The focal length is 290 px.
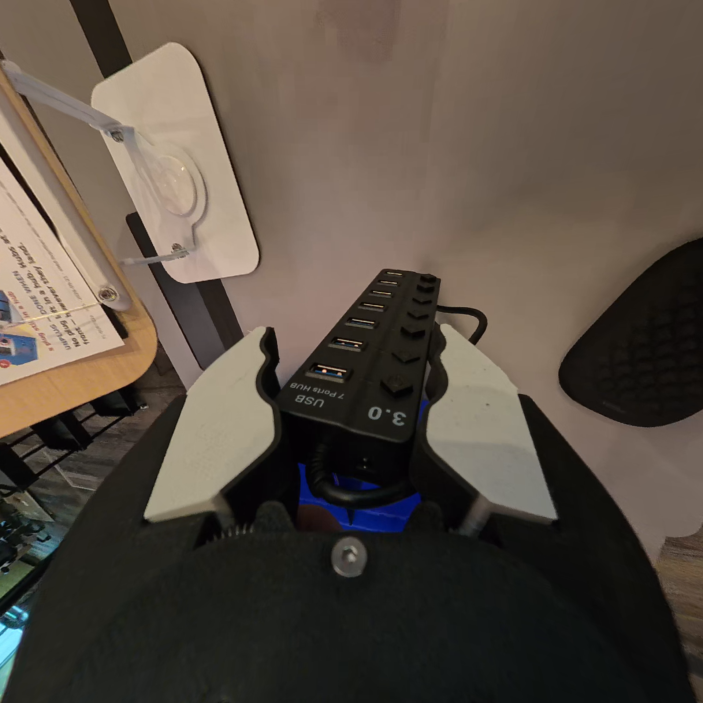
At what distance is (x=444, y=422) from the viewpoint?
3.08 inches

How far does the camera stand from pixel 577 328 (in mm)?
304

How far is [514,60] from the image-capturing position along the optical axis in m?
0.229

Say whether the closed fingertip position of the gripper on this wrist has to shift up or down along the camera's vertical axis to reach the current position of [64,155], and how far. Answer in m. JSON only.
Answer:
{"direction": "up", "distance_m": 0.252}

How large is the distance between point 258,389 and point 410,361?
0.058m

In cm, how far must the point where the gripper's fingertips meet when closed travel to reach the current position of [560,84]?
26.6

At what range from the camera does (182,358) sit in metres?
0.520

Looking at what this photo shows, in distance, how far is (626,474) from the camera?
0.364 m

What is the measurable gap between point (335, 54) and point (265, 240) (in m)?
0.187

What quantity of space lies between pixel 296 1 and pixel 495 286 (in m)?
0.309

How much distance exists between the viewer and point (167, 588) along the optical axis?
0.045 metres

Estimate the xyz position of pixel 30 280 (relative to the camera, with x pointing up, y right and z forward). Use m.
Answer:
(0.054, -0.242, 0.222)

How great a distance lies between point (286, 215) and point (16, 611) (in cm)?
677.9

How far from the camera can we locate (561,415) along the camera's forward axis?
0.354 meters

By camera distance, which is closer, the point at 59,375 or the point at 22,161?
the point at 22,161

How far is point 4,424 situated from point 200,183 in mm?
297

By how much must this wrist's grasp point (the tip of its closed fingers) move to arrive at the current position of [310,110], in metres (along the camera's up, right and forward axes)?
(0.223, -0.040, 0.142)

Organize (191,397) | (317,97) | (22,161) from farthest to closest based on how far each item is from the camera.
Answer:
(317,97), (22,161), (191,397)

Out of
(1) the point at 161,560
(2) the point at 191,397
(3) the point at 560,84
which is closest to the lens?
(1) the point at 161,560

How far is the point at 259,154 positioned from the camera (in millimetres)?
319

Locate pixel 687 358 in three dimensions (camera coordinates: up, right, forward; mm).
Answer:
(-6, 307, 270)

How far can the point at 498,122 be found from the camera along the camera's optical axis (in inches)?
9.77

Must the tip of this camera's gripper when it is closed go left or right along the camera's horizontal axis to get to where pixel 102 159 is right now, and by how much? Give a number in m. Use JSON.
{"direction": "left", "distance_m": 0.321}

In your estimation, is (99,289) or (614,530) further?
(99,289)

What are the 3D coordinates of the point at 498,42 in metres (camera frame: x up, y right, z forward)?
(0.238, 0.113, 0.227)

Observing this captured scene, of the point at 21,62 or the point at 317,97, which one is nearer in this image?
the point at 317,97

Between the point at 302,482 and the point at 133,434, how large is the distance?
236.7 cm
